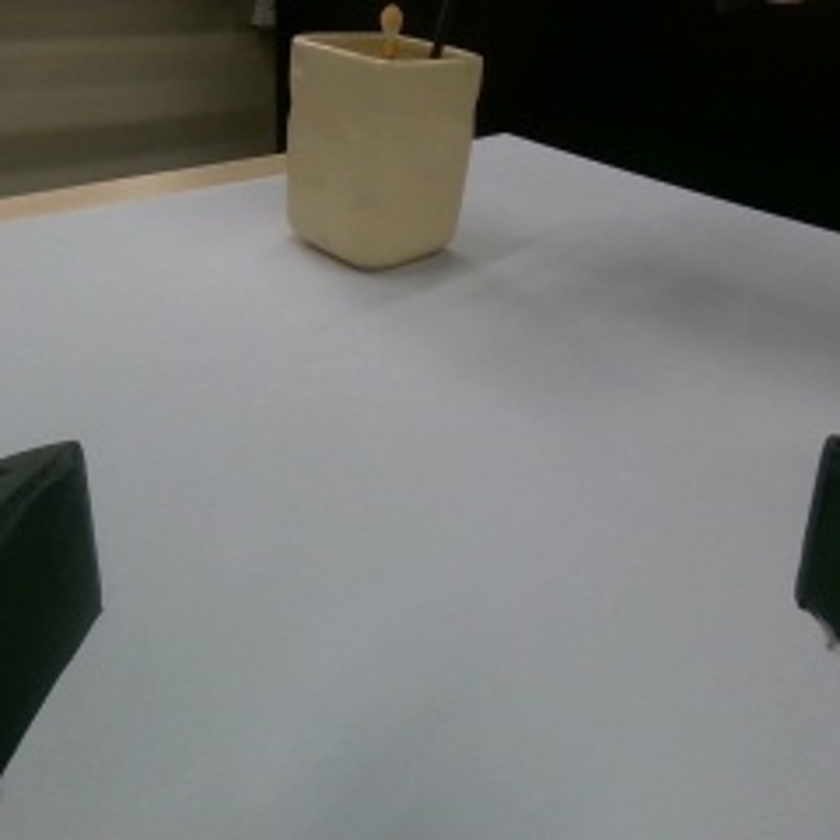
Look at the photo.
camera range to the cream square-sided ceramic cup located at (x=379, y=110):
37 cm
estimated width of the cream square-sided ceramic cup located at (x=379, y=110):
10 cm
